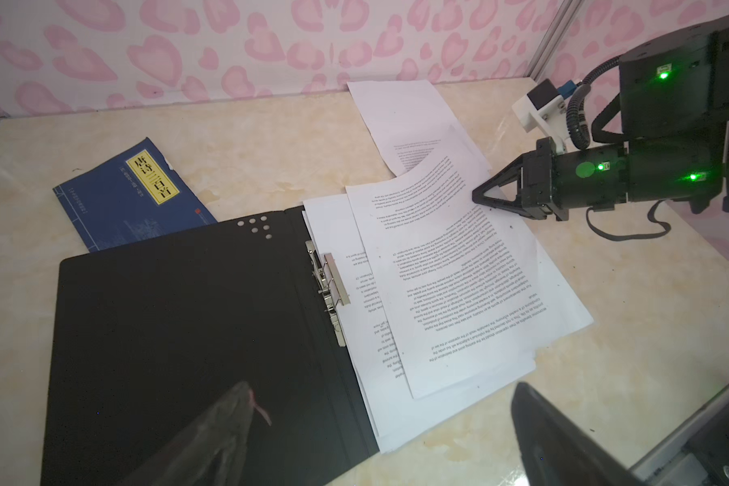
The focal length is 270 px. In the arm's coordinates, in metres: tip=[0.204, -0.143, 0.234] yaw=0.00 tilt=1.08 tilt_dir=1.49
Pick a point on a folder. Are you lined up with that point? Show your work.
Folder: pixel (198, 311)
Where the gripper would land if lowered vertically: (341, 430)
Offset right in the image ≈ -0.169 m
Offset up in the image ≈ 0.105 m
Image right, in the arm's axes = (cos(yaw), sin(yaw)) = (cos(0.00), sin(0.00)) = (1.000, 0.000)
Image up, in the arm's axes = (-sin(yaw), cos(yaw)) = (0.000, 1.000)
Move = offset right × image right + offset up × image up = -0.169 × (1.000, 0.000) + 0.105 × (0.000, 1.000) = (-0.169, 0.105) m
Target = tip + move = (0.204, -0.143) + (-0.169, 0.105) = (0.035, -0.038) m
Distance to move = √((-0.169)² + 0.105²) = 0.199 m
Lined up (within 0.02 m)? 0.199 ≥ 0.02, so no
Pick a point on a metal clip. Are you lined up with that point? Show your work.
Metal clip: pixel (320, 274)
Where the gripper would land if lowered vertically: (341, 430)
Offset right in the image ≈ -0.041 m
Offset up in the image ≈ 0.160 m
Image right, in the arm's axes = (cos(yaw), sin(yaw)) = (cos(0.00), sin(0.00)) = (1.000, 0.000)
Image up, in the arm's axes = (-sin(yaw), cos(yaw)) = (0.000, 1.000)
Move = offset right × image right + offset up × image up = -0.041 × (1.000, 0.000) + 0.160 × (0.000, 1.000) = (-0.041, 0.160) m
Target = tip + move = (0.204, -0.143) + (-0.041, 0.160) = (0.163, 0.017) m
Distance to move = √((-0.041)² + 0.160²) = 0.165 m
Lined up (within 0.02 m)? 0.165 ≥ 0.02, so no
